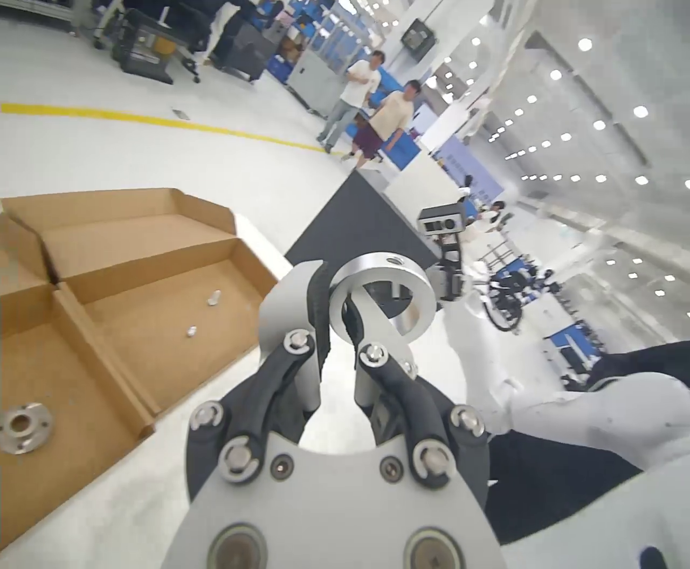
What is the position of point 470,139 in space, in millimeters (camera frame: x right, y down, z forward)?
(3526, -3879, 6556)

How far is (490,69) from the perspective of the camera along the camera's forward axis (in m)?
5.359

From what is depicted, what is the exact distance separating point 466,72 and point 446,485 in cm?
791.6

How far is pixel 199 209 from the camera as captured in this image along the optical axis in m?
0.592

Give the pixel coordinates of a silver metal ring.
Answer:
(401, 317)

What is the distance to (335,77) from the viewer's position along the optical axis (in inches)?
189.19

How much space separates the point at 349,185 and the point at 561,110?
24.184 ft

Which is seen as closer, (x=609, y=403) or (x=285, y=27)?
(x=609, y=403)

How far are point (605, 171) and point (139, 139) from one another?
8.440 meters

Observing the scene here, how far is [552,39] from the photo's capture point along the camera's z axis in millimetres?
4463

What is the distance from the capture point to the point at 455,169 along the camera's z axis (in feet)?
20.804

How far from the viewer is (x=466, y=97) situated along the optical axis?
5.875m

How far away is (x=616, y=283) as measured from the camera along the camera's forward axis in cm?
493.0

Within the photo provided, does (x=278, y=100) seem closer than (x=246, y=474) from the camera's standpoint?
No

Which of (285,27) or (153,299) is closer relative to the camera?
(153,299)

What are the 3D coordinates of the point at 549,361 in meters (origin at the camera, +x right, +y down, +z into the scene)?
(4.502, 1.557, 5.233)

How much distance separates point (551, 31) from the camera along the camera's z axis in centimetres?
433.1

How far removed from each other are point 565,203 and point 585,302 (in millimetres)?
2691
